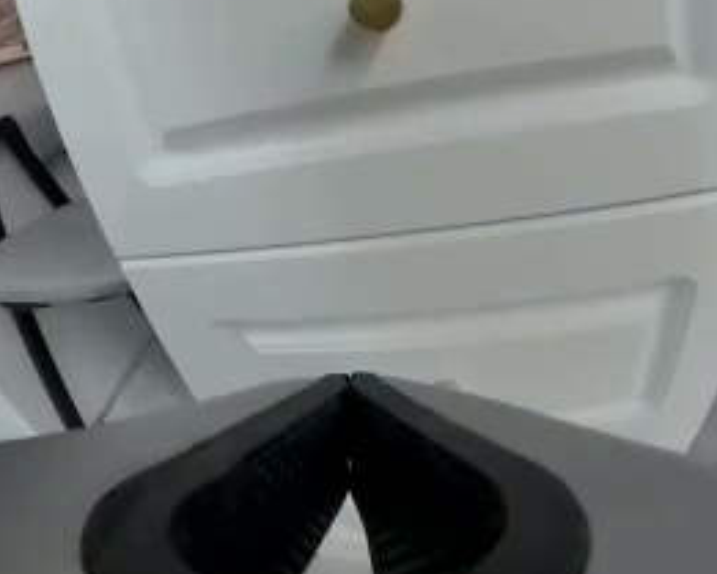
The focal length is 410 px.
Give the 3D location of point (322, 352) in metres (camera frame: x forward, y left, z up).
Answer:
(0.263, 0.022, -0.041)

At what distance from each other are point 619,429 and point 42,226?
0.82 m

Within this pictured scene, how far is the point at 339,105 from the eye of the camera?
0.553ft

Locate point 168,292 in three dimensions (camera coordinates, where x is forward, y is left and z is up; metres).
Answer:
(0.250, 0.118, -0.007)

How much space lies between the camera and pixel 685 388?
0.801 feet

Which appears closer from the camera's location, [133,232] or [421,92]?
[421,92]

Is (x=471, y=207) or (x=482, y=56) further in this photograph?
(x=471, y=207)

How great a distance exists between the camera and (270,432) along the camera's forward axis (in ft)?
0.28

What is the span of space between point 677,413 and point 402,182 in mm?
258

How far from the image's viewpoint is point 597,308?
0.22 m

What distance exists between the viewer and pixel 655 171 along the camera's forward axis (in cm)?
16.4

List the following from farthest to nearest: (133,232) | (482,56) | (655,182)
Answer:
(133,232)
(655,182)
(482,56)

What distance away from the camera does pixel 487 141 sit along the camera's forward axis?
16.7 centimetres

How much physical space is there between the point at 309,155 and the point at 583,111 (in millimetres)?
125

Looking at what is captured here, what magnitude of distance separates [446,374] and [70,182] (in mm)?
843

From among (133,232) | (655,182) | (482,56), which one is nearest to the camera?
(482,56)

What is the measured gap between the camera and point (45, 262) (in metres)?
0.47

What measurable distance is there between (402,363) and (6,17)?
4.237 ft

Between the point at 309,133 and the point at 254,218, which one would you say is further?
the point at 254,218

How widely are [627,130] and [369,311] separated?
157 mm

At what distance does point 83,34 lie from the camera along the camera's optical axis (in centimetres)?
15.7

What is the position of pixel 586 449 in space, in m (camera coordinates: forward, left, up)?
(0.074, -0.042, -0.032)

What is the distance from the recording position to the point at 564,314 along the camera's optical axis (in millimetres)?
222
